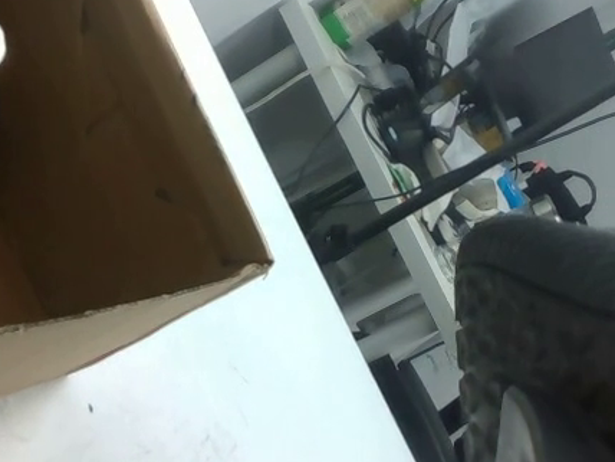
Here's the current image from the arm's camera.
Q1. Given the surface at (x=447, y=183) and the surface at (x=183, y=219), return the one farther from the camera.
A1. the surface at (x=447, y=183)

Q2. Depth to the surface at (x=26, y=370), please. Give it in millimetres.
A2. roughly 329 millimeters

Q3. What's the depth to the surface at (x=578, y=110)? Give it in millimetres.
A3. roughly 987 millimeters

Q4. distance from camera to the surface at (x=227, y=444)? Give it in millimetres.
A4. roughly 535 millimeters

Q5. Work out whether the surface at (x=272, y=393) or the surface at (x=372, y=372) is the more distant one.
A5. the surface at (x=372, y=372)

